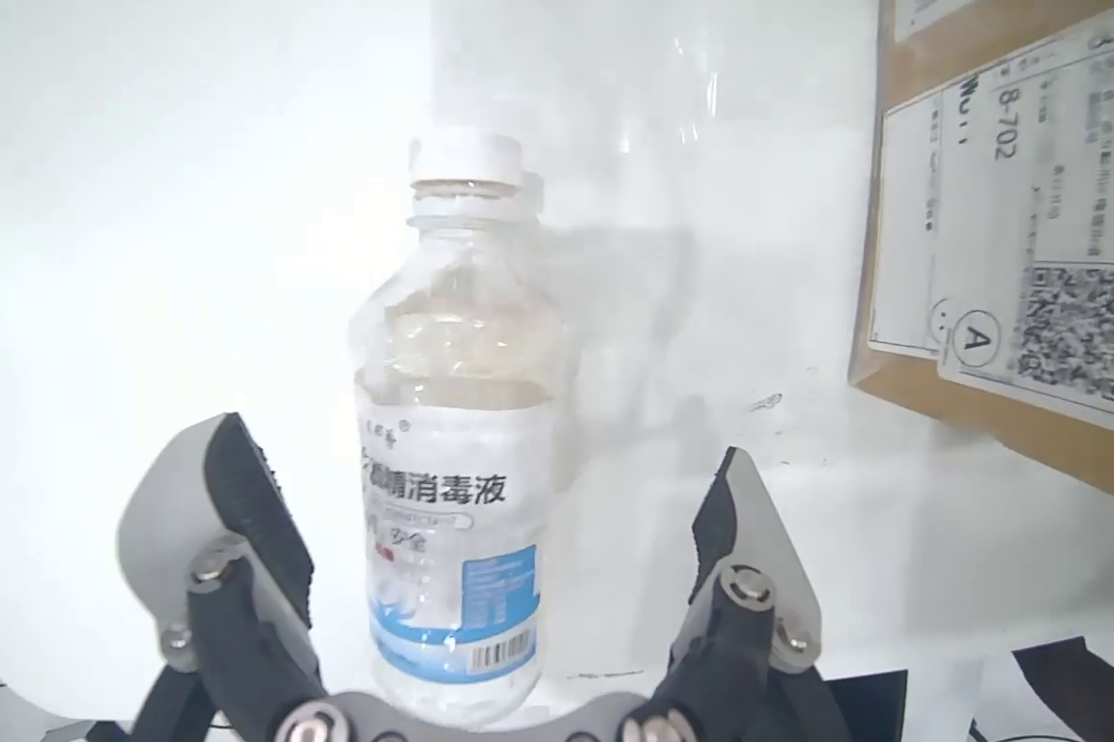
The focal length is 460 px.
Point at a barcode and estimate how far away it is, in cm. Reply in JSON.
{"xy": [480, 657], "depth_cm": 12.8}
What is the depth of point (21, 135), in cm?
16.2
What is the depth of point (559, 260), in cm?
16.7
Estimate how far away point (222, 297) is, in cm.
17.8
